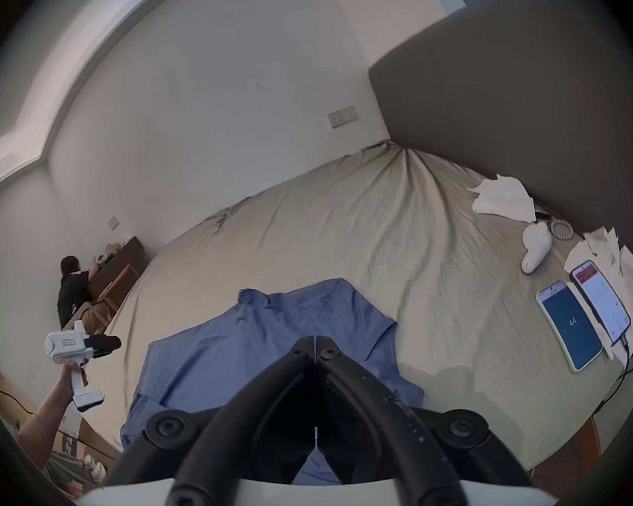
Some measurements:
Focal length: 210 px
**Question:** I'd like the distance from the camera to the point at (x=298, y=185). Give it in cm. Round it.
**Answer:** Estimated at 109cm.

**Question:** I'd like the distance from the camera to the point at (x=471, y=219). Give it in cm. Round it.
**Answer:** Estimated at 38cm.

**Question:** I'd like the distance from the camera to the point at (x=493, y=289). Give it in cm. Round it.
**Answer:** Estimated at 25cm.

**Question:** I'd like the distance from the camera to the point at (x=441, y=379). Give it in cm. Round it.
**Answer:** Estimated at 20cm.

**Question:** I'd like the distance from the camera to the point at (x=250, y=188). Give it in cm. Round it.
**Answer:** Estimated at 133cm.

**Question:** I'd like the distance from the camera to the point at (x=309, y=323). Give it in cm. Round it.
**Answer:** Estimated at 36cm.

